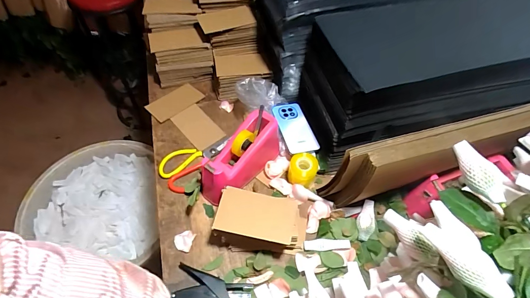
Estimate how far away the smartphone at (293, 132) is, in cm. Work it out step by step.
Edges: (283, 104), (306, 152)
Actual size across the view ~ 12.8 cm
Size in the image = sqrt((306 - 283)**2 + (152 - 104)**2) = 53 px
Focal length ~ 310 px
Depth = focal length * actual size / size in the image = 310 * 12.8 / 53 = 74.9 cm
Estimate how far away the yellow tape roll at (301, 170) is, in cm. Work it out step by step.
Edges: (305, 152), (305, 187)
Actual size across the view ~ 7.6 cm
Size in the image = 187 - 152 = 35 px
Depth = focal length * actual size / size in the image = 310 * 7.6 / 35 = 67.3 cm
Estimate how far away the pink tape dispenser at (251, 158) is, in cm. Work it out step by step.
Edges: (275, 119), (204, 198)
Actual size across the view ~ 22.7 cm
Size in the image = sqrt((275 - 204)**2 + (198 - 119)**2) = 106 px
Depth = focal length * actual size / size in the image = 310 * 22.7 / 106 = 66.4 cm
